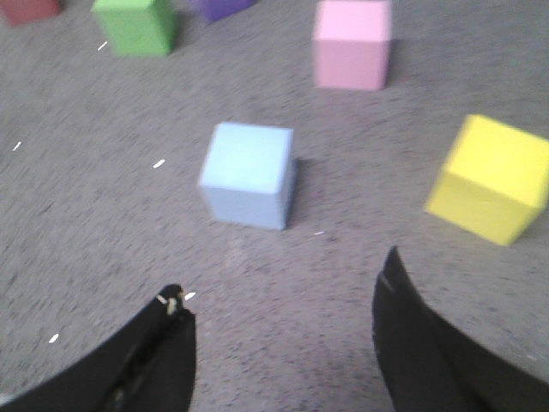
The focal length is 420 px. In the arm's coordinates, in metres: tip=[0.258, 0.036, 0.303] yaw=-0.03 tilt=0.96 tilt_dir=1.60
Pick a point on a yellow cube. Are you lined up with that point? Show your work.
Yellow cube: at (493, 179)
Where the gripper would land, going straight down: (310, 411)
Gap right in the image ≈ 0.134 m
Gap up in the image ≈ 0.130 m
Image right, in the arm's axes = (cos(yaw), sin(yaw)) = (cos(-0.03), sin(-0.03)) = (1.000, -0.030)
Image up, in the arm's axes = (-sin(yaw), cos(yaw)) = (0.030, 1.000)
Move = gap right * image right + gap up * image up = 0.134 * (1.000, -0.030) + 0.130 * (0.030, 1.000) = (0.138, 0.126) m
Target = tip + move = (0.258, 0.036) + (0.138, 0.126) = (0.396, 0.162) m
Distance to move = sqrt(0.138^2 + 0.126^2) = 0.187 m
Lined up (within 0.02 m)? 0.187 >= 0.02, so no
